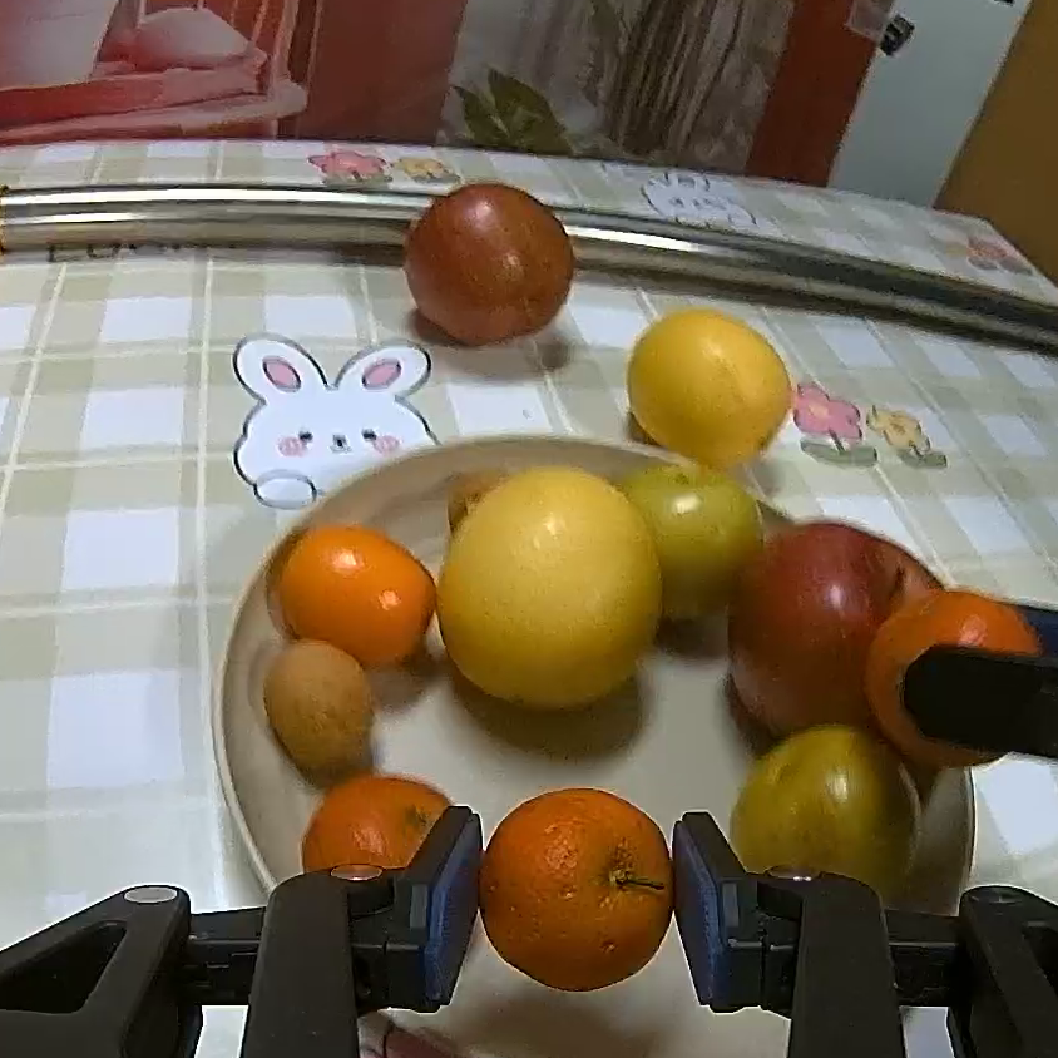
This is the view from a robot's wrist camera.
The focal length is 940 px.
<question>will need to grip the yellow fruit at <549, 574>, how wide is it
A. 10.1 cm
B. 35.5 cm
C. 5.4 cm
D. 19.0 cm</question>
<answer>C.</answer>
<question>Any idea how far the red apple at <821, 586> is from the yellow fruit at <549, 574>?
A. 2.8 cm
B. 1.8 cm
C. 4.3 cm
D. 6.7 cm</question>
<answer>D.</answer>
